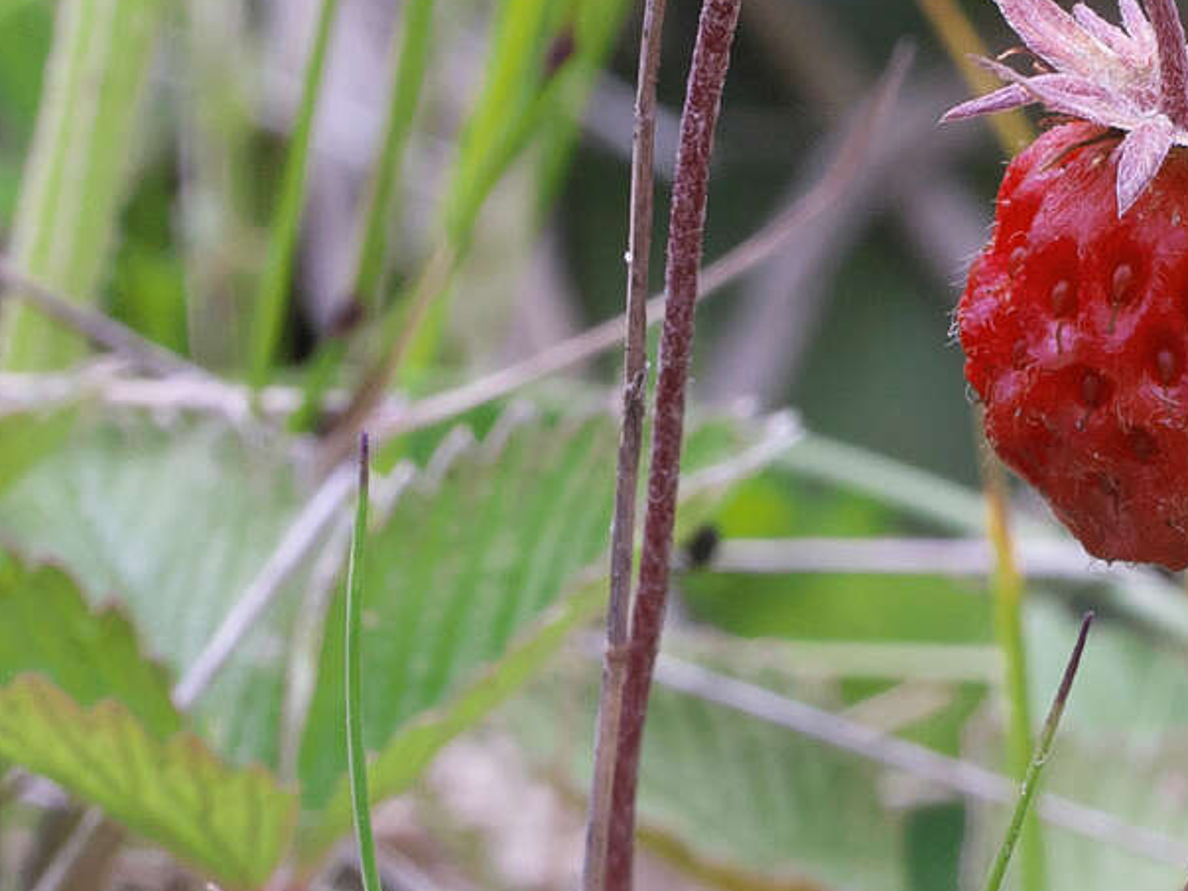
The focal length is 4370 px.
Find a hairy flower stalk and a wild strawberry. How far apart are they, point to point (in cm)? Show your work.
Hairy flower stalk: pixel (1078, 75), depth ≈ 13.9 cm
Wild strawberry: pixel (1165, 278), depth ≈ 13.4 cm
Gap in the image plane ≈ 0.7 cm
Depth gap = 13.9 − 13.4 = 0.5 cm
Total distance = √(gap in the image plane² + depth gap²) = √(0.7² + 0.5²) = 0.9 cm
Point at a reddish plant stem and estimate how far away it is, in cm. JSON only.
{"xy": [639, 690], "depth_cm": 14.3}
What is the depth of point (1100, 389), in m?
0.133
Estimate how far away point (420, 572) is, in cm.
17.5
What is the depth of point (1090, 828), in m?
0.203
